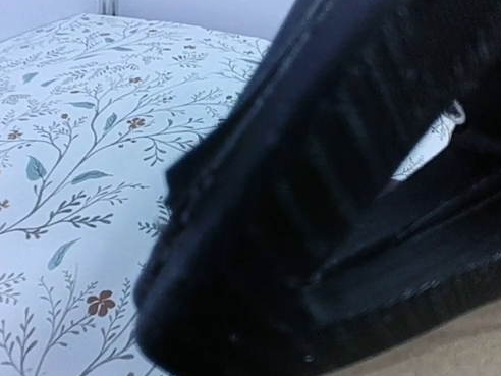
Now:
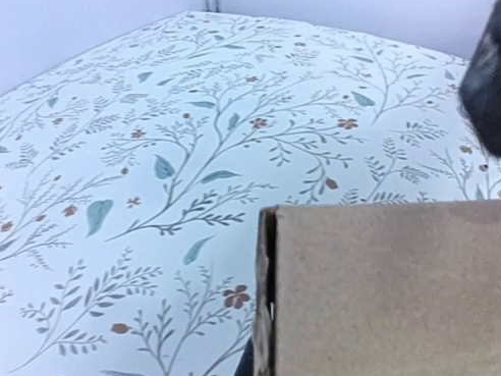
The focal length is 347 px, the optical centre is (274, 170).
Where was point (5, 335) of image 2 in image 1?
out of view
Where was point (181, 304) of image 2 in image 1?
[44, 312]
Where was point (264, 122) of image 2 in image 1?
[141, 122]
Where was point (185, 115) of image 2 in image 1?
[63, 116]
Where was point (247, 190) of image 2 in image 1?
[118, 190]
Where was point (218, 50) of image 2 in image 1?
[106, 52]
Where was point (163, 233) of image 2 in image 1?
[29, 237]
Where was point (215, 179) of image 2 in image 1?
[85, 180]
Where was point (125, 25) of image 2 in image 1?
[19, 26]
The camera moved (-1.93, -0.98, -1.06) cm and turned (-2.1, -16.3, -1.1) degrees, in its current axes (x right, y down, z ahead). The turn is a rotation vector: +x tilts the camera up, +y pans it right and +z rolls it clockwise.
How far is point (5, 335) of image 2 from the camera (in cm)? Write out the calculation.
Same point in image 1: out of view, so can't triangulate
Depth by eye ≈ 13.8 cm
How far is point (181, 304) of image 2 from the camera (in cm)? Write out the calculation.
Same point in image 1: (44, 312)
Lens distortion: too large to triangulate
Depth by eye ≈ 16.4 cm
